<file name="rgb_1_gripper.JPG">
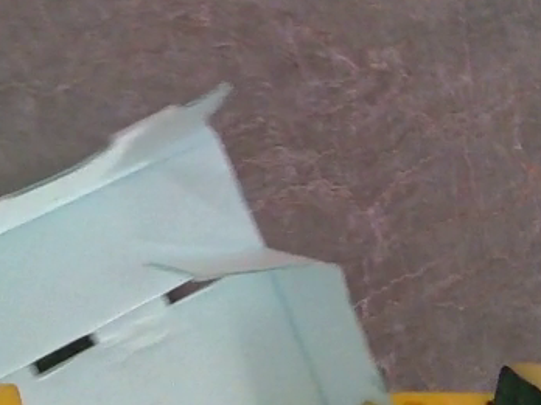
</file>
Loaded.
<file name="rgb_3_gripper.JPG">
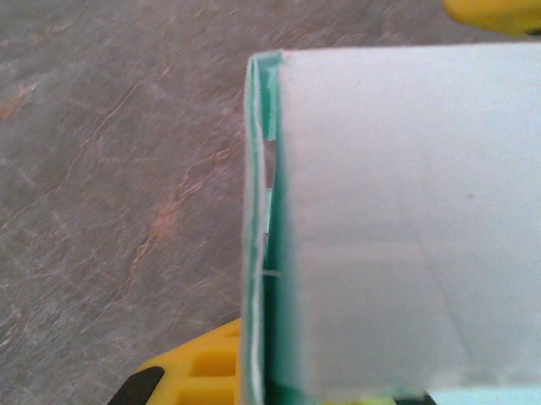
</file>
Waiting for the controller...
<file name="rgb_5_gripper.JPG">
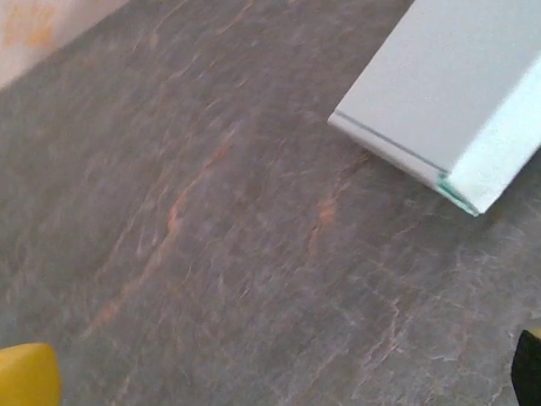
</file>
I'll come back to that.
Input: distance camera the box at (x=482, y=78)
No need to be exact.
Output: Maybe 0.21m.
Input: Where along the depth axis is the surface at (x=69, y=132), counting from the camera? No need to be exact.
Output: I'd say 0.42m.
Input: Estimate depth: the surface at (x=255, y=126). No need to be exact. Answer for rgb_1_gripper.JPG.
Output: Maybe 0.26m.
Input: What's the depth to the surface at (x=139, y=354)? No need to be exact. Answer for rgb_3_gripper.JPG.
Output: It's about 0.12m away.
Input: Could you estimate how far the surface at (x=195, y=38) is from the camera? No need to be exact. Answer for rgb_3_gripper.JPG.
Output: Approximately 0.21m.
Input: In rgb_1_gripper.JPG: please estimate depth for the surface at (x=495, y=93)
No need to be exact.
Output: Approximately 0.38m.
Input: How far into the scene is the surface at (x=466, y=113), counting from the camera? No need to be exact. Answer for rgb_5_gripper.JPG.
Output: About 0.21m.
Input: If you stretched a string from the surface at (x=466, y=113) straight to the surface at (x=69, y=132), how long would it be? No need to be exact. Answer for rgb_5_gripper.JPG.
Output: ~0.34m
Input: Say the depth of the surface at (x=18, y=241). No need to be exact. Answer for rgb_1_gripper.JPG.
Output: The depth is 0.19m.
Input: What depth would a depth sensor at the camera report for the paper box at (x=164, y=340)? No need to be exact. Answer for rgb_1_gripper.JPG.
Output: The paper box at (x=164, y=340) sits about 0.21m away.
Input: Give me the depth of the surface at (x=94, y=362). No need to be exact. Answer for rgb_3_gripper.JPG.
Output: I'd estimate 0.12m.
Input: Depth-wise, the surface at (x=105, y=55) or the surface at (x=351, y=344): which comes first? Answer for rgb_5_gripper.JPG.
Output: The surface at (x=351, y=344).
